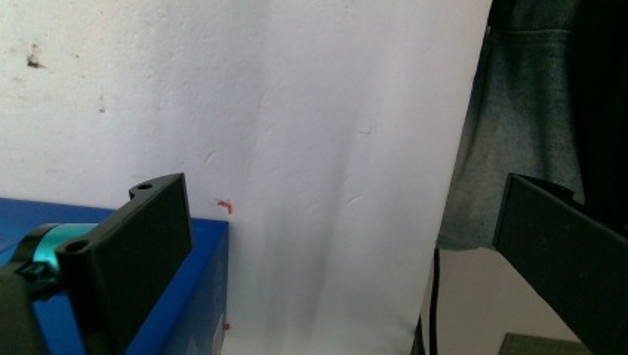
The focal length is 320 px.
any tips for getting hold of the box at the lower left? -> open the jaws wide and grip gently
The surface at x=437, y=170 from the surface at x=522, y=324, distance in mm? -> 1183 millimetres
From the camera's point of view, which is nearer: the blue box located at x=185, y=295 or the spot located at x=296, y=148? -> The blue box
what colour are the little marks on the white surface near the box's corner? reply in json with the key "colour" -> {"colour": "red"}
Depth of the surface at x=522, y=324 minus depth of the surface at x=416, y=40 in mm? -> 893 millimetres
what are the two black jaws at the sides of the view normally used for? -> they're used for gripping and holding objects.
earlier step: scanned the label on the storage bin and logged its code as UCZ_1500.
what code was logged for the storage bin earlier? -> the storage bin's code was logged as UCZ_1500.
